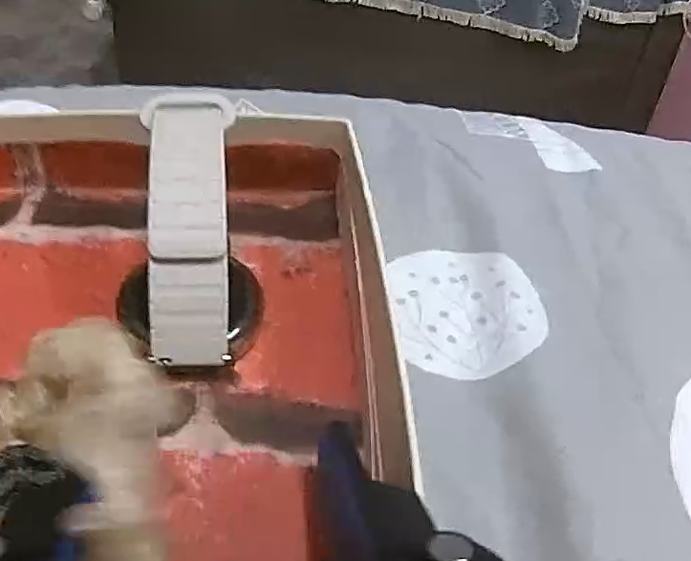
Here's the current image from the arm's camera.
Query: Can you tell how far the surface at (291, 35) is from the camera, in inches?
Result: 53.4
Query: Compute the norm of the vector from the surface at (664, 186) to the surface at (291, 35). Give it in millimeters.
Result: 1255
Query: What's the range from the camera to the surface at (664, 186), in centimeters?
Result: 26.4
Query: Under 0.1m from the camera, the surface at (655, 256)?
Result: Nope
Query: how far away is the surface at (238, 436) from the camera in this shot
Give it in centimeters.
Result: 14.7
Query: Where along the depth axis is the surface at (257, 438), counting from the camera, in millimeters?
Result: 148
